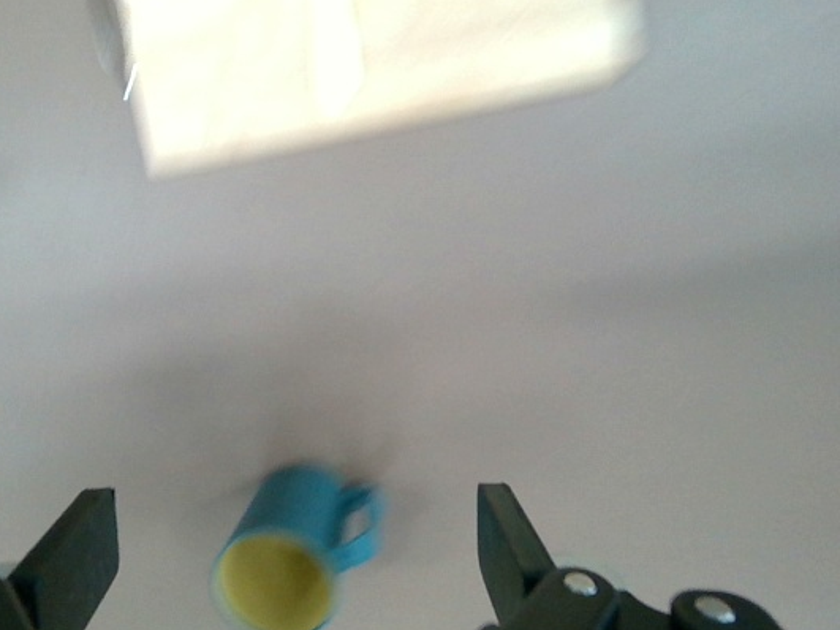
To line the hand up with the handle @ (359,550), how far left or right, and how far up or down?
right 0.027 metres / down 0.142 metres
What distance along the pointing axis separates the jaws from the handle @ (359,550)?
0.209 metres
